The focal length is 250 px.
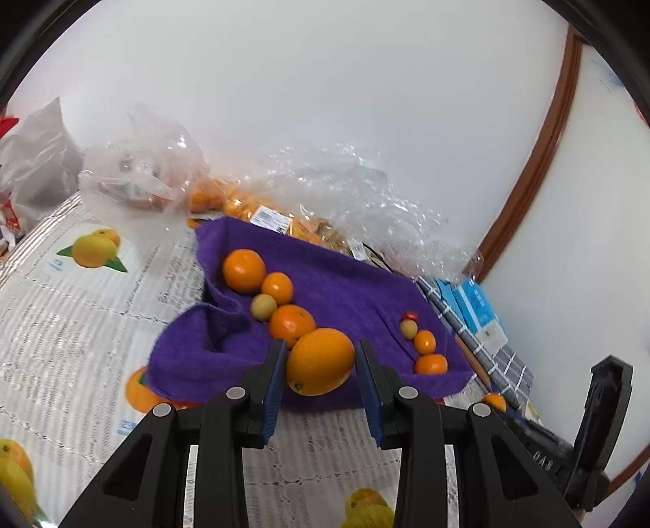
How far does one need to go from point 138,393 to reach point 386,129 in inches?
21.78

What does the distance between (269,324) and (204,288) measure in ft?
0.21

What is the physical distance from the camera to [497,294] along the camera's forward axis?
636 mm

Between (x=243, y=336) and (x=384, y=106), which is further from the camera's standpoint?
(x=384, y=106)

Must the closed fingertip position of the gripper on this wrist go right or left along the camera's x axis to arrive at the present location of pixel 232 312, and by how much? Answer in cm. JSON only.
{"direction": "left", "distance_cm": 6.5}

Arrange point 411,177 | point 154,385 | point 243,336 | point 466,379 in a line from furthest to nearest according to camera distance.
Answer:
point 411,177, point 466,379, point 243,336, point 154,385

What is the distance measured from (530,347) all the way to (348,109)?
74.6 cm

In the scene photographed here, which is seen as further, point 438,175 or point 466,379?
point 438,175

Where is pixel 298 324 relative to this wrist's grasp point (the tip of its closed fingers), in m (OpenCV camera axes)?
(-0.019, 0.001, 0.078)

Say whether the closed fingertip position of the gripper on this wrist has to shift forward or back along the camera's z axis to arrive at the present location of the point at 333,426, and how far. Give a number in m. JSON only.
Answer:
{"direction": "forward", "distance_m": 0.049}

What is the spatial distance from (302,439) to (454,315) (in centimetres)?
31.9

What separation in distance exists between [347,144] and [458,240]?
435mm

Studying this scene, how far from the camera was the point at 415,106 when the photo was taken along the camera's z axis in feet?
1.32

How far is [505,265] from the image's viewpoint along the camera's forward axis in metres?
0.62

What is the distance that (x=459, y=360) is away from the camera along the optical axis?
30.0cm

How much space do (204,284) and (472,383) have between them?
1.304 feet

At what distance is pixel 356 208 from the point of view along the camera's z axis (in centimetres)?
46.1

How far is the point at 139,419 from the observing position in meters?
0.11

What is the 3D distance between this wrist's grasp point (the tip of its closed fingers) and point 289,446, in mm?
87

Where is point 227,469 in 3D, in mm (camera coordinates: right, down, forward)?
(-23, 46, 46)

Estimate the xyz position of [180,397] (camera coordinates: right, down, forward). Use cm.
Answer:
(-9.2, 7.6, 13.3)

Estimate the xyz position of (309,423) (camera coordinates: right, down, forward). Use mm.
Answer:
(-9, 110, 173)

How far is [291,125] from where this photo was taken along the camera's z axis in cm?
38.5

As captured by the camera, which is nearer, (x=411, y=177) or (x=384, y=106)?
(x=384, y=106)

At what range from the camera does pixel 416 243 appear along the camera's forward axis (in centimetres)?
53.7

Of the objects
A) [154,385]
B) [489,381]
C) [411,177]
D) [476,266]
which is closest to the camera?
[154,385]

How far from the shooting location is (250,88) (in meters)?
0.32
